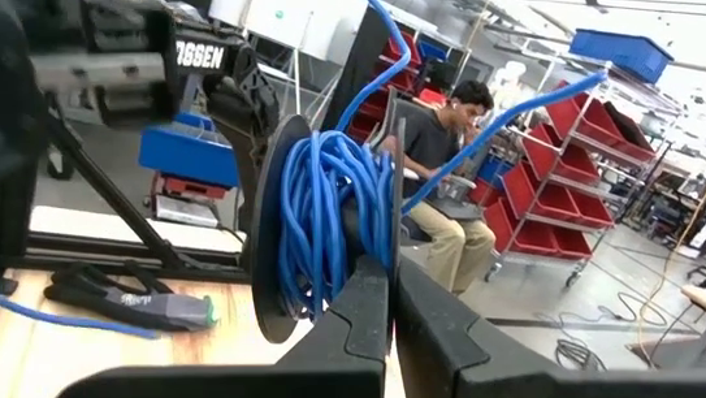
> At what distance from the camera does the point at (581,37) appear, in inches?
123.6 in
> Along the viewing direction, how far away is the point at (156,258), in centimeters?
69.6 cm
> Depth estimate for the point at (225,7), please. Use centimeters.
448.6 cm
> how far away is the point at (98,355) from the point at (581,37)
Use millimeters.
3598 mm
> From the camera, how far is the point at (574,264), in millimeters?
3756 mm
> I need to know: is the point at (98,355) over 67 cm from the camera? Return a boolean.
False
